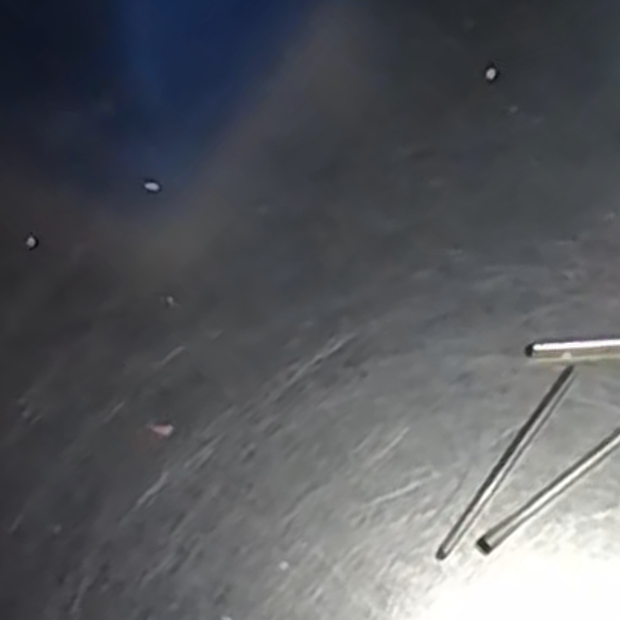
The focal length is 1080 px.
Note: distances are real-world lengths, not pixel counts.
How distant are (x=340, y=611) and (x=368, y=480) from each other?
0.023m

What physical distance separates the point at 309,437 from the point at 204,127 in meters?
0.144

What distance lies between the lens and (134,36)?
27.7cm

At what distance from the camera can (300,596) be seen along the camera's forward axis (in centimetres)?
17.4

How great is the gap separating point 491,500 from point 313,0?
0.171 meters

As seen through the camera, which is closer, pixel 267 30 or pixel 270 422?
pixel 270 422

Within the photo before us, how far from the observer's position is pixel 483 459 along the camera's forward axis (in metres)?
0.186

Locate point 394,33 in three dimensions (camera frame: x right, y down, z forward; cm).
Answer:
(2.6, -8.5, 33.1)

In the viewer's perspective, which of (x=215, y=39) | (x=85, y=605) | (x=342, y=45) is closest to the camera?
(x=85, y=605)

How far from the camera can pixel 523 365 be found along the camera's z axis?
196 mm

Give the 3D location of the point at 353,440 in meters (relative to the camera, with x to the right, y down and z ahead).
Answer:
(0.008, 0.023, 0.188)

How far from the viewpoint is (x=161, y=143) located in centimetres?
30.2

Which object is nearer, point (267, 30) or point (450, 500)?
point (450, 500)

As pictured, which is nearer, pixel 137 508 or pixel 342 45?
pixel 137 508

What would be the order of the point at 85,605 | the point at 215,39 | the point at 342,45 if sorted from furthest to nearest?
the point at 342,45, the point at 215,39, the point at 85,605

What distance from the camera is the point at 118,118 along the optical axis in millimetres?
291

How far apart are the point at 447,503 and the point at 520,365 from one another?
0.031 m

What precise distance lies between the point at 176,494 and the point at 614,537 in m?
0.074

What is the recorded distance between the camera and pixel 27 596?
0.174m

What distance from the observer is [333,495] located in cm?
18.2

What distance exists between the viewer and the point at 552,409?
19.1 cm

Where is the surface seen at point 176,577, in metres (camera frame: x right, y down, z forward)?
(-0.021, 0.043, 0.175)

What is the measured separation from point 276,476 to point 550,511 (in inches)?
1.83
